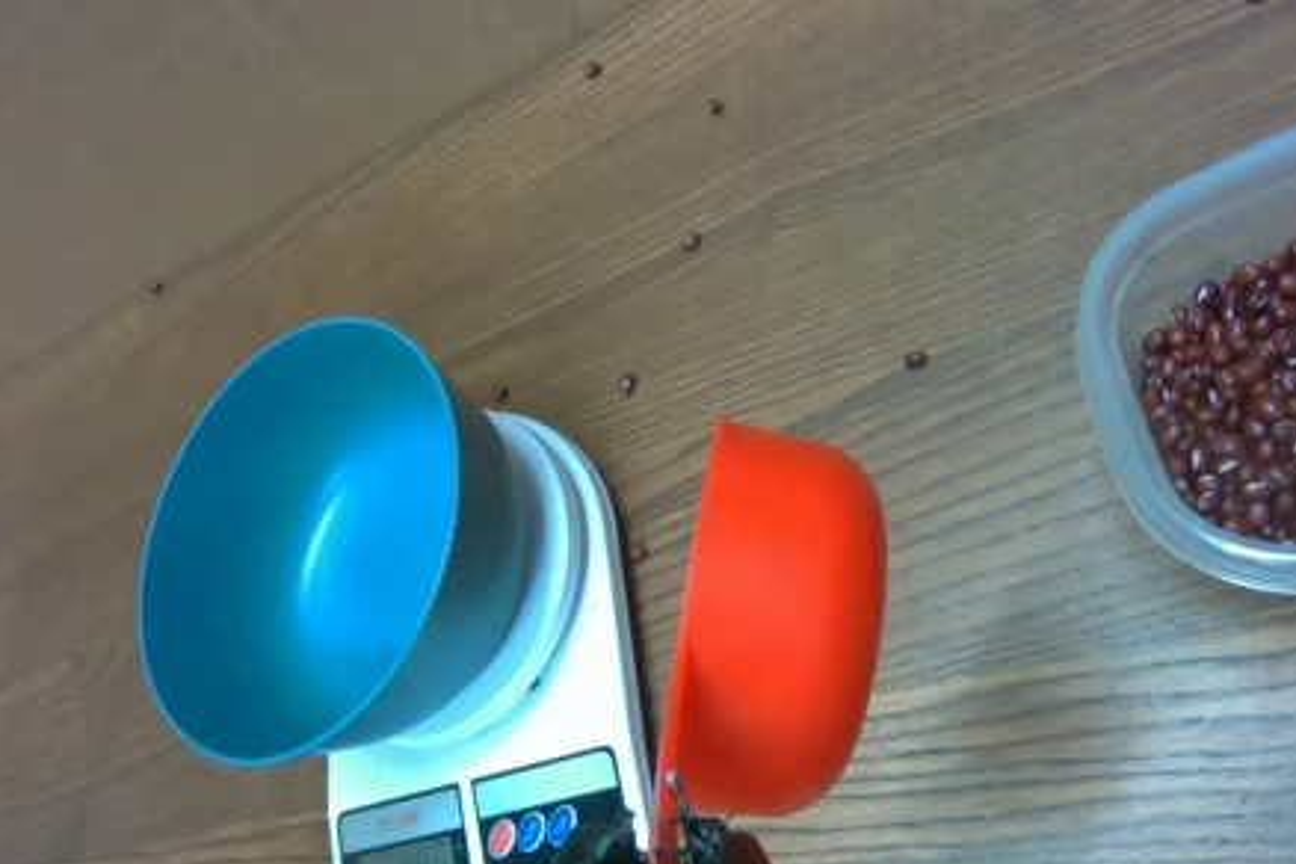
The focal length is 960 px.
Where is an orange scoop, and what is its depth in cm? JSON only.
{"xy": [782, 608], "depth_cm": 12.5}
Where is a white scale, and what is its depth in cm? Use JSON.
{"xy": [460, 800], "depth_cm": 37.8}
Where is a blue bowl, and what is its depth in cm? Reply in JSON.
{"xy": [335, 528], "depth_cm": 42.4}
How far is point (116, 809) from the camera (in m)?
0.51
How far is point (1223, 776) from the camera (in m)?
0.28
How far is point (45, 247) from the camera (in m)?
0.60
